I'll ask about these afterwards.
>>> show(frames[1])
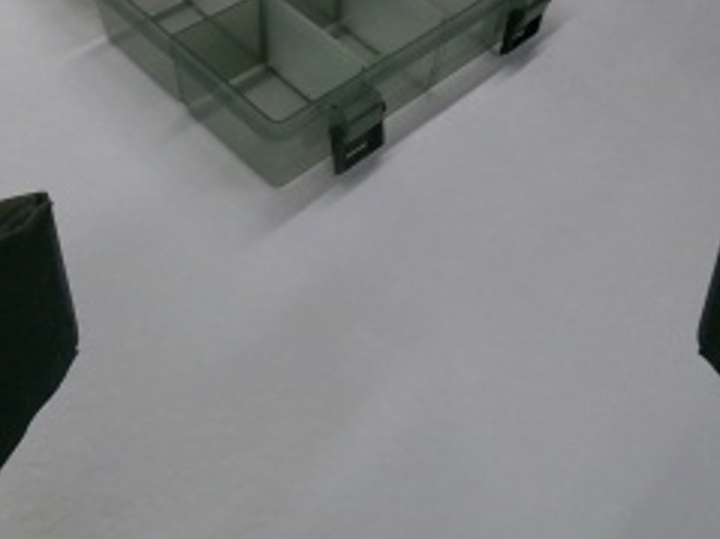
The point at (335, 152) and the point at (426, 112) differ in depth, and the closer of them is the point at (335, 152).
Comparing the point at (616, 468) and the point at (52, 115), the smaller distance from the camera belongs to the point at (616, 468).
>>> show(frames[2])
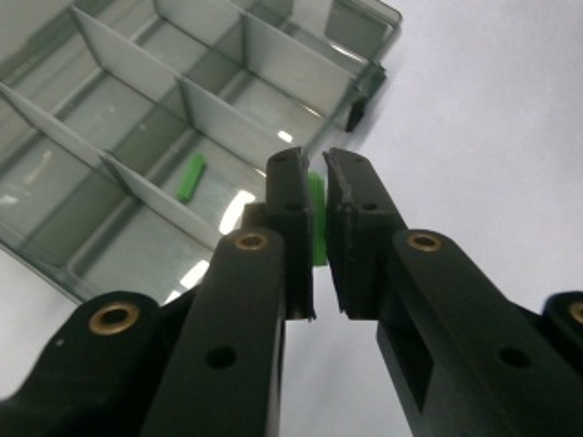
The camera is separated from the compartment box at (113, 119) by 20.9 cm.
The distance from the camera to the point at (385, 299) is 8.7 cm.
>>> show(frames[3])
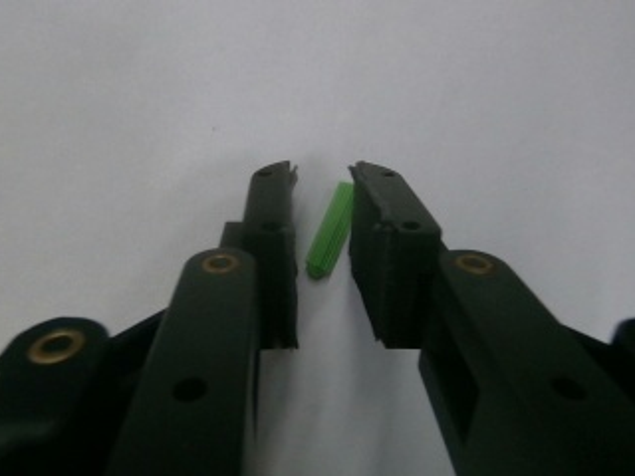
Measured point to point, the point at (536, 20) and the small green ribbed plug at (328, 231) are 9.6 cm apart.
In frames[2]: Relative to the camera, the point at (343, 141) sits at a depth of 22.1 cm.
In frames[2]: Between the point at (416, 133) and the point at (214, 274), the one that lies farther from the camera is the point at (416, 133).
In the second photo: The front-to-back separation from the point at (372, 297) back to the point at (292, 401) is 8.3 cm.
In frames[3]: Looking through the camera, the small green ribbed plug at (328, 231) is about 11.1 cm away.
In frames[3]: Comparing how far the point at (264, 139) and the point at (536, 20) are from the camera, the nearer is the point at (264, 139).
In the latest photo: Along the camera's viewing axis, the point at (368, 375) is 10.8 cm out.
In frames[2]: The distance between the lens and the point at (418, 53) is 24.8 cm.
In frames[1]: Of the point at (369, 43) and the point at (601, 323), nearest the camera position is the point at (601, 323).
